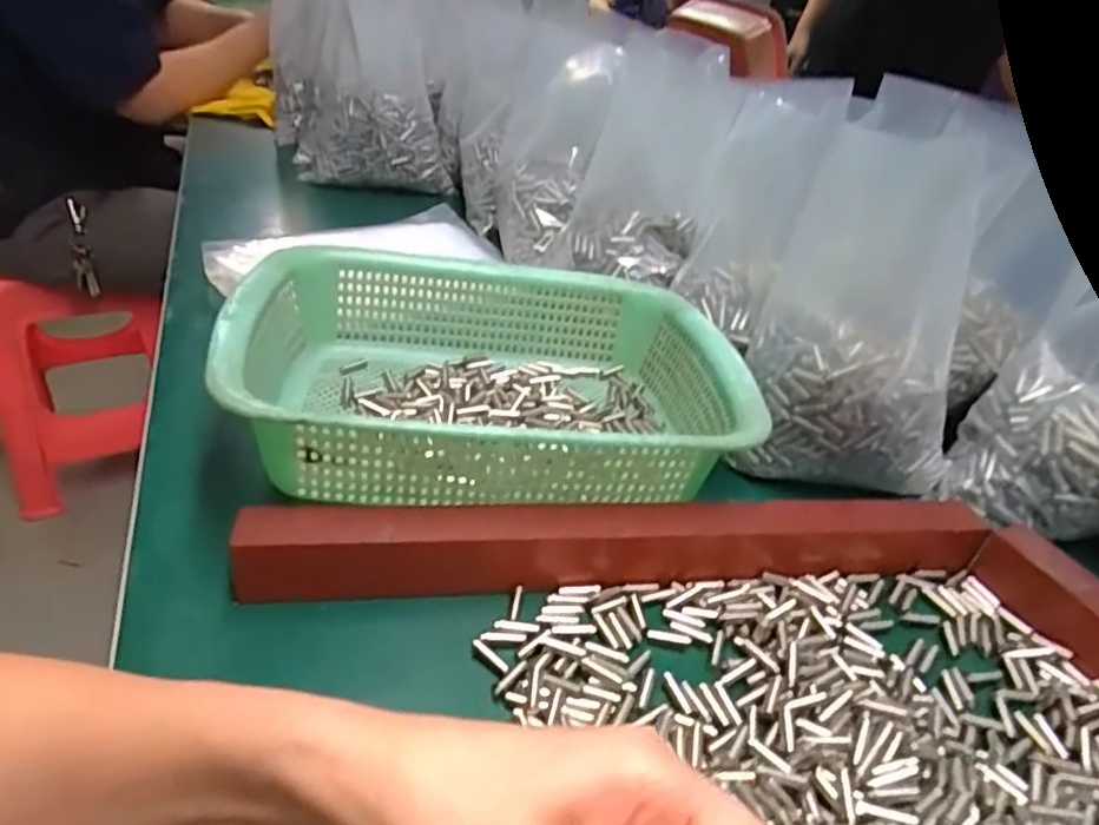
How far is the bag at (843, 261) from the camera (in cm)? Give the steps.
Edge pixels: (892, 75), (829, 483)
True span ≈ 25.3 cm
Span in the image = √((892 - 829)² + (483 - 75)²) = 413 px
Focal length ≈ 710 px
Distance from the camera = focal length · true span / span in the image = 710 · 25.3 / 413 = 43.5 cm
